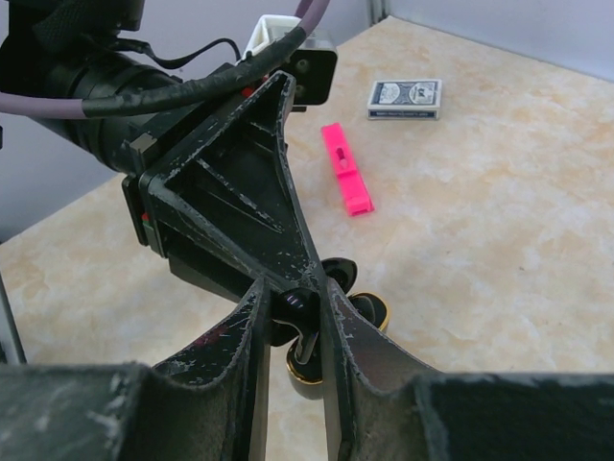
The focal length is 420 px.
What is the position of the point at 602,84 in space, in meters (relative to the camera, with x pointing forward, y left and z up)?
(0.502, -0.363, 0.180)

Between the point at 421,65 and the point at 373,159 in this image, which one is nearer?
the point at 373,159

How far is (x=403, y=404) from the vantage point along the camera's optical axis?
0.03 meters

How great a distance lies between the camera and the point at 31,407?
0.106ft

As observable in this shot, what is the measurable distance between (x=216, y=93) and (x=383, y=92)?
0.41 metres

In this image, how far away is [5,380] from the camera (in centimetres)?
3.4

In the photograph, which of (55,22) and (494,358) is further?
(494,358)

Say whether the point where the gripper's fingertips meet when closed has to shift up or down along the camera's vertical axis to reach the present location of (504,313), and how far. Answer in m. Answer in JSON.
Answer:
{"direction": "down", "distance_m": 0.047}

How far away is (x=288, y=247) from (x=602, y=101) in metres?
0.50

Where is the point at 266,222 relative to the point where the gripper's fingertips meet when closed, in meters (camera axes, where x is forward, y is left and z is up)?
(0.028, 0.014, 0.025)

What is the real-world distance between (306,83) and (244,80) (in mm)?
87

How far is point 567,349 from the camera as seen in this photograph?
0.31m

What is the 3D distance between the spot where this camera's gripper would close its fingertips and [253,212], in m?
0.04

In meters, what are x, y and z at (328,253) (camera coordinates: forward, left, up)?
(0.415, -0.022, -0.022)

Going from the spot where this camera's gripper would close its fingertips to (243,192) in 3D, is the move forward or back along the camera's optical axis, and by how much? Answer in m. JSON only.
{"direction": "forward", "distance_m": 0.033}

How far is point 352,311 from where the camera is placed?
11.1 cm

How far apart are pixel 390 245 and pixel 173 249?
25.4cm

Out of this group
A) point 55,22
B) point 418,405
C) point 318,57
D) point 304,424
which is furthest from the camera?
point 304,424

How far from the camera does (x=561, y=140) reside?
455mm

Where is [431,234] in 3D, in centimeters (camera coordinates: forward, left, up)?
(40.5, -12.2, -0.4)

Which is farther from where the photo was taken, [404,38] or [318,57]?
[404,38]

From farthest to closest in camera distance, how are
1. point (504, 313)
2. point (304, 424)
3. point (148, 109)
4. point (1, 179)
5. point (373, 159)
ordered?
point (1, 179) → point (373, 159) → point (504, 313) → point (304, 424) → point (148, 109)

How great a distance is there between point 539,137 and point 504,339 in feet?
0.85

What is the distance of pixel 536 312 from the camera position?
0.34 meters

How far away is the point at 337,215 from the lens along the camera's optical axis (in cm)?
44.4

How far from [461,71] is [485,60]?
1.67 inches

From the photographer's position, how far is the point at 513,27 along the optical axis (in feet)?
1.93
